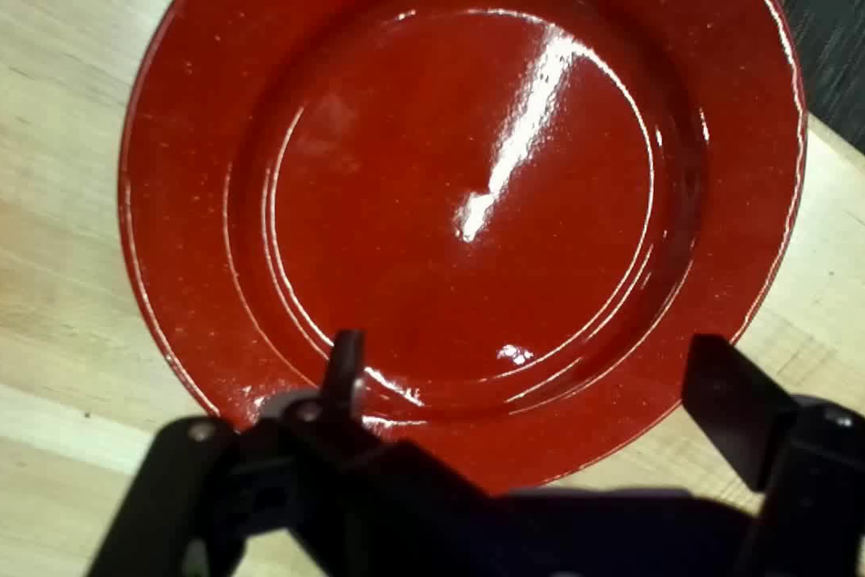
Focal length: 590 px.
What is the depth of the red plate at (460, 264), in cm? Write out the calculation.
Actual size ≈ 24.6 cm
Edges: (122, 245), (786, 245)
Size in the image = 786 - 122 = 664 px
Distance from the camera = focal length · actual size / size in the image = 590 · 24.6 / 664 = 21.9 cm
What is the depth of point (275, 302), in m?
0.231
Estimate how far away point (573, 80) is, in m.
0.217
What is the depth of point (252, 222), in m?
0.217
